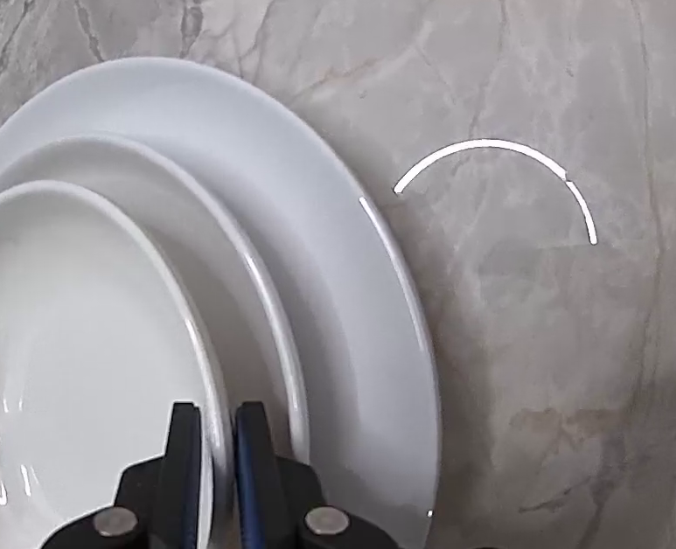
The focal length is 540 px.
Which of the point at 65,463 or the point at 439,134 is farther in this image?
the point at 65,463

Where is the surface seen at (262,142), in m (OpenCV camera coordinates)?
(-0.017, -0.032, 0.126)

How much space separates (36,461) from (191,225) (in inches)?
4.53

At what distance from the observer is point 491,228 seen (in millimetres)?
129

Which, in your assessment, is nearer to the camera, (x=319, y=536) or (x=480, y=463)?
(x=319, y=536)

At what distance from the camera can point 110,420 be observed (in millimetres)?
154

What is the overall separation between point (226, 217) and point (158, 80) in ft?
0.17

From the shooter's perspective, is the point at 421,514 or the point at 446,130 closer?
the point at 421,514

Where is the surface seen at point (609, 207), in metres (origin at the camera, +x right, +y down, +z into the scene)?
(0.067, -0.016, 0.118)

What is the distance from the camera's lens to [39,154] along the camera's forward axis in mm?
148

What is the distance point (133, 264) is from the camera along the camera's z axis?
144mm

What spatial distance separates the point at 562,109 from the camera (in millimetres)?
123

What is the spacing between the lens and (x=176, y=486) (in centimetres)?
8.8

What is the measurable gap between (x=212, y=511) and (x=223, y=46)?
5.44 inches

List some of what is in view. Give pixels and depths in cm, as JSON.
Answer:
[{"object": "small white deep plate", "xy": [69, 366], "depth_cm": 16.2}, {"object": "medium plate", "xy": [247, 255], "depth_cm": 11.6}, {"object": "large plate", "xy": [341, 219], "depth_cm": 11.7}]

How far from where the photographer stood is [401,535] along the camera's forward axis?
107 mm

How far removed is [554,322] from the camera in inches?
4.80
